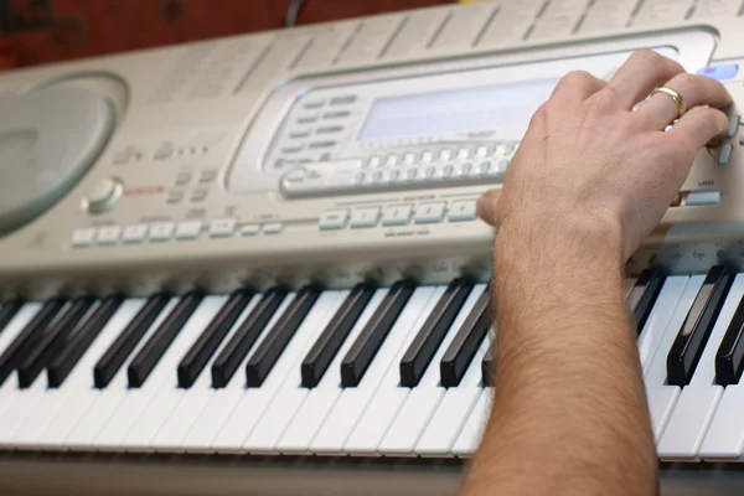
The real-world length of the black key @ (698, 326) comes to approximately 3 inches.
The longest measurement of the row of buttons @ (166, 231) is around 7 inches.
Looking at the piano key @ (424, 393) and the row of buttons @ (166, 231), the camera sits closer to the piano key.
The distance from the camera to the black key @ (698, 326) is 41 inches.
